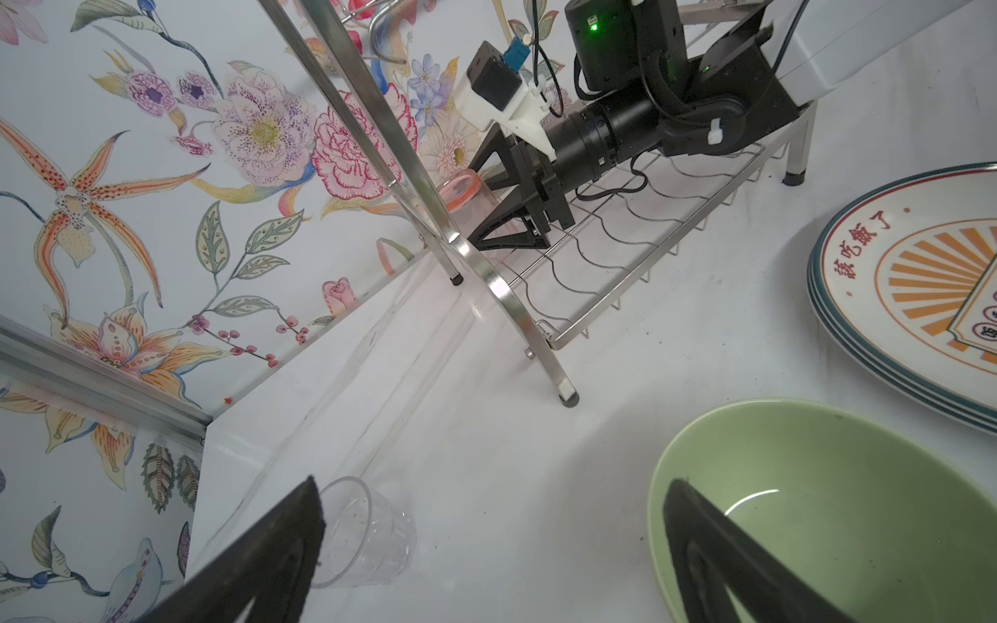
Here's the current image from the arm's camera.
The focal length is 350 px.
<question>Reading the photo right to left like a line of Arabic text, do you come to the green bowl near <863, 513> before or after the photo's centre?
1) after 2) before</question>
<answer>2)</answer>
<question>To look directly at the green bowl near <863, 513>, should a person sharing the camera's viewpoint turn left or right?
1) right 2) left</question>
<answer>1)</answer>
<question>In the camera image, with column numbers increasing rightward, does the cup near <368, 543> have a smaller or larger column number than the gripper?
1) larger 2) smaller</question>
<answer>2)</answer>
